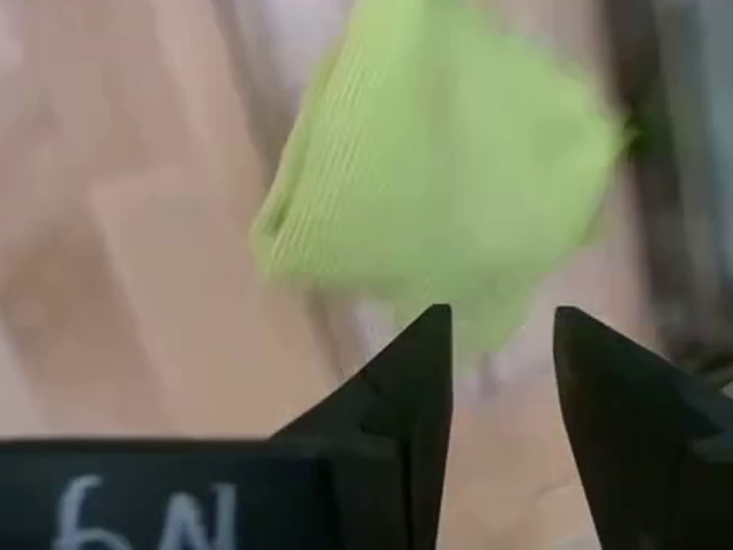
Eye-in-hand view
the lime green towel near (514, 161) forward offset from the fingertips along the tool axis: 0.116 m
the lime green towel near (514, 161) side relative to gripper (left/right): right
